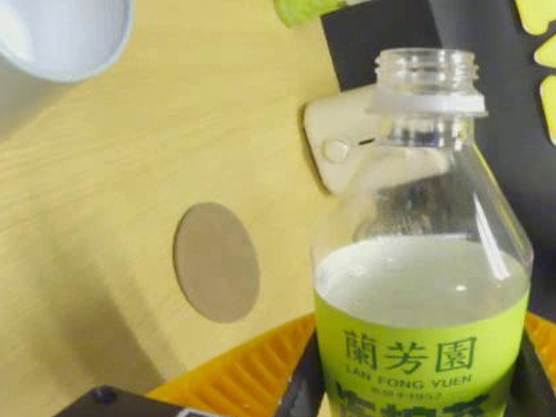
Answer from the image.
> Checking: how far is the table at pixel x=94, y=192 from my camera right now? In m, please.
roughly 0.265 meters
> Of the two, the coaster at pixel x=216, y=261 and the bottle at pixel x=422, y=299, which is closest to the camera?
the bottle
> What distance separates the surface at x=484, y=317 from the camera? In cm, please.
roughly 9.1 centimeters
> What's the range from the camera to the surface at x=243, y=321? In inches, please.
roughly 15.0 inches
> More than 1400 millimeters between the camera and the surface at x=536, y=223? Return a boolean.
false
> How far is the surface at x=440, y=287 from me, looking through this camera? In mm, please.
roughly 94 millimeters
